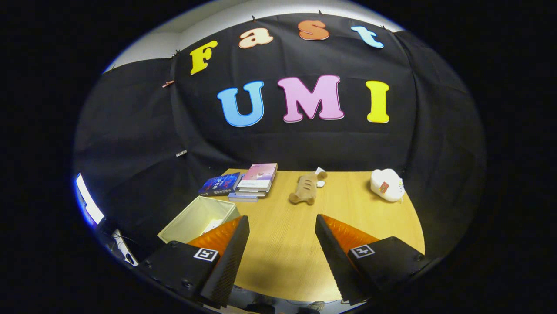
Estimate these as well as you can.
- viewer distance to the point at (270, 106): 83.5 cm.
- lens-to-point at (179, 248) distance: 5.9 cm.
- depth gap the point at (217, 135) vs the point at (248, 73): 27.3 cm.
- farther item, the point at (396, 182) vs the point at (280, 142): The point at (280, 142).
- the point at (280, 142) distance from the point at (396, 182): 72.4 cm.
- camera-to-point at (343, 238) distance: 9.1 cm.
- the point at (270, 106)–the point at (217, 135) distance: 50.4 cm.
